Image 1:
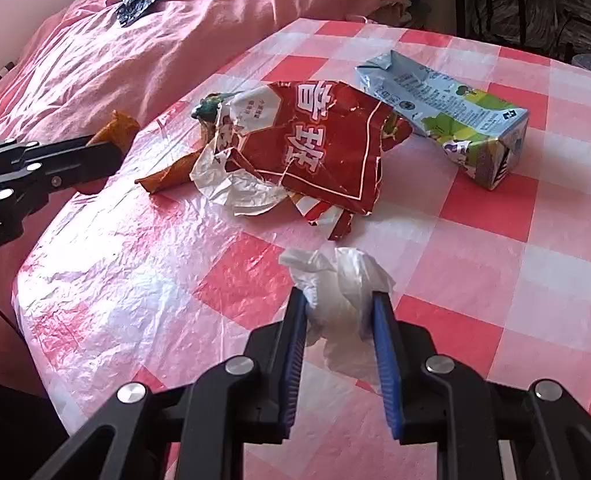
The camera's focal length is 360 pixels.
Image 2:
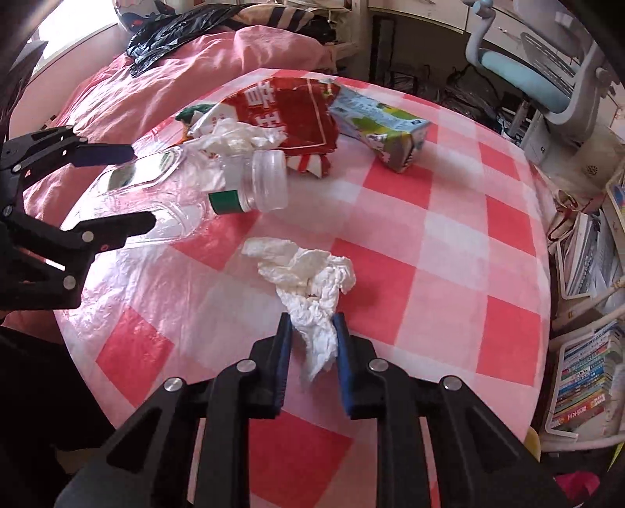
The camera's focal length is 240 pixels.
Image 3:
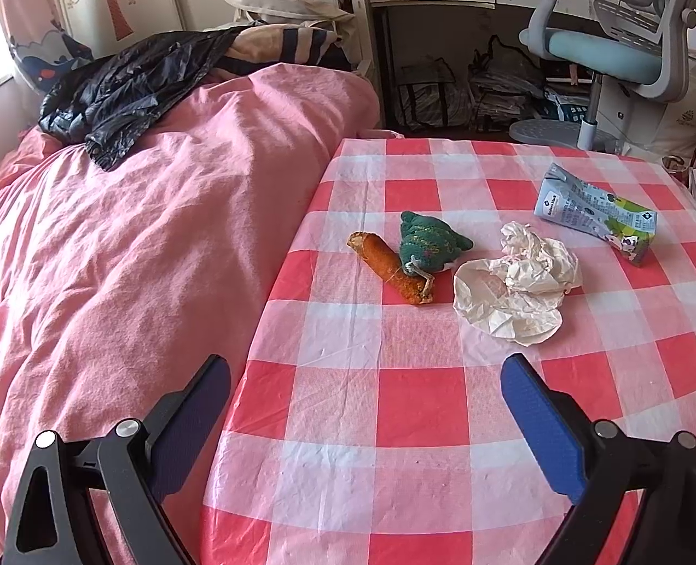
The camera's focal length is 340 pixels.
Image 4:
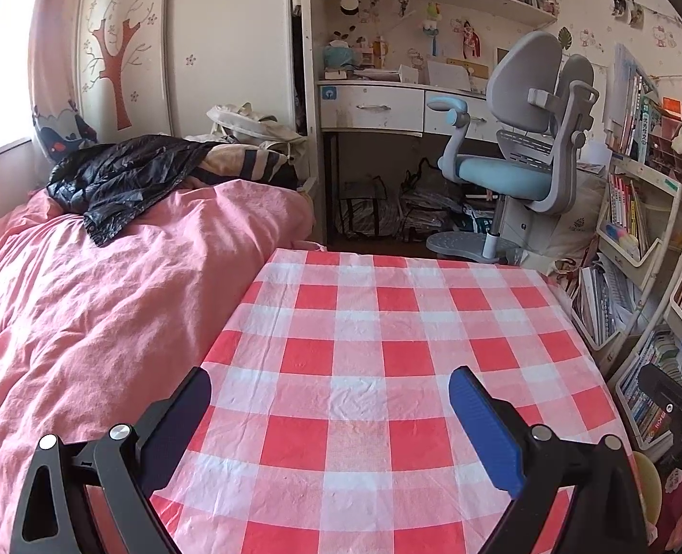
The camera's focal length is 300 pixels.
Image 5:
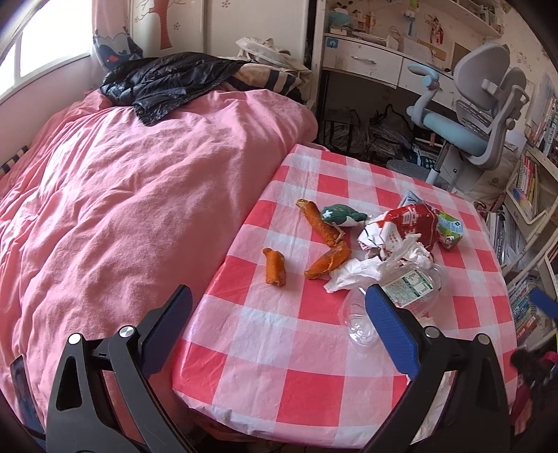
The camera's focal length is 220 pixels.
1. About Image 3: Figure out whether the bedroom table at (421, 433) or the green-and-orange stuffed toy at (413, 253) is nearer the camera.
bedroom table
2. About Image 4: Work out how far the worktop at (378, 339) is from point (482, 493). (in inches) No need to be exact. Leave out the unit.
9
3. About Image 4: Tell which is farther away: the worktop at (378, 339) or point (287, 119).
point (287, 119)
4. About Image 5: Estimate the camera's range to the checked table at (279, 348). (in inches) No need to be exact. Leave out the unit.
7
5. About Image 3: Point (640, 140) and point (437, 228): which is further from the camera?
point (640, 140)
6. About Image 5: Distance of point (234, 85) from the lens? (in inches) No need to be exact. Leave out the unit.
22
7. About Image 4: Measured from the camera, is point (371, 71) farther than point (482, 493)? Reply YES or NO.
YES.
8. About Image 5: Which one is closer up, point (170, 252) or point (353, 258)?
point (170, 252)
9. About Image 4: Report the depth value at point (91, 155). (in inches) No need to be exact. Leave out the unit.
31
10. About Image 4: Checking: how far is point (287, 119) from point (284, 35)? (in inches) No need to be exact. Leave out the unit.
15
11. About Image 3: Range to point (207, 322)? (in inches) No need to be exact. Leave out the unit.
10
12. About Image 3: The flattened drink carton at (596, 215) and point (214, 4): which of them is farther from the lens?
point (214, 4)
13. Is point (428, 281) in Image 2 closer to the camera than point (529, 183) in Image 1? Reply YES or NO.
YES.
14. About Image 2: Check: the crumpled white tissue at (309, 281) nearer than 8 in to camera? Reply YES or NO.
YES.
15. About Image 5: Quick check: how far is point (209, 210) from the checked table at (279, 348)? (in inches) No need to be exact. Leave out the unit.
7
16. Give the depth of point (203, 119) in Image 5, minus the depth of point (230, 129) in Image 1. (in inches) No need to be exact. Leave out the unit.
8
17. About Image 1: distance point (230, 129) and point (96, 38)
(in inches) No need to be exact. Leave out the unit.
21
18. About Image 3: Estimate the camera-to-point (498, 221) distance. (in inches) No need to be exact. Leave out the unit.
12
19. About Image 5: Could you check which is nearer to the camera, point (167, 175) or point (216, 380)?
point (216, 380)
